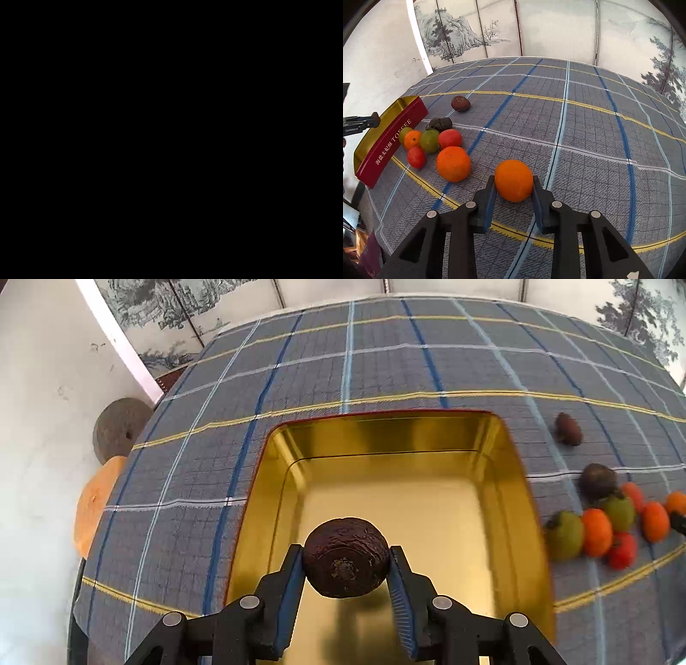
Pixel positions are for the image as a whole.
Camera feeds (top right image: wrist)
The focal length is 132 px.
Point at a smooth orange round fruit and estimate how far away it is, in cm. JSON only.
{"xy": [513, 180], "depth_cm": 9.6}
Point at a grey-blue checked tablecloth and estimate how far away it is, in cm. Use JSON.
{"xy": [589, 133], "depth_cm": 16.4}
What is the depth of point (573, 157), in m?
0.143
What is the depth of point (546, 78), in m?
0.293
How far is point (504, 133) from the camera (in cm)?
18.1
